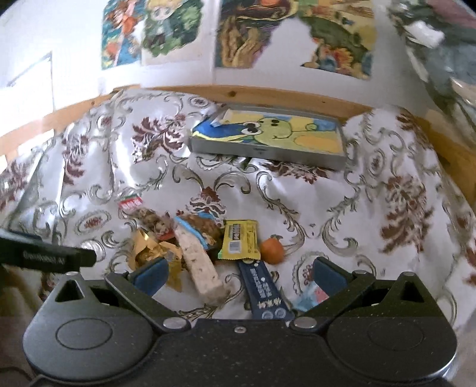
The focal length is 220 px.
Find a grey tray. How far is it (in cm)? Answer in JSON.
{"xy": [268, 151], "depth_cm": 45.5}
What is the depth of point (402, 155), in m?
0.349
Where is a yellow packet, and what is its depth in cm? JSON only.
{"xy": [239, 239], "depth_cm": 32.7}
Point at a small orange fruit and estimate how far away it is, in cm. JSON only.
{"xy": [272, 250], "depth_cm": 31.4}
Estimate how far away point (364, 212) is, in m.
0.364
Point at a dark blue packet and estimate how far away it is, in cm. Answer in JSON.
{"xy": [264, 291], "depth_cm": 25.1}
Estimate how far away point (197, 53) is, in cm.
63.9
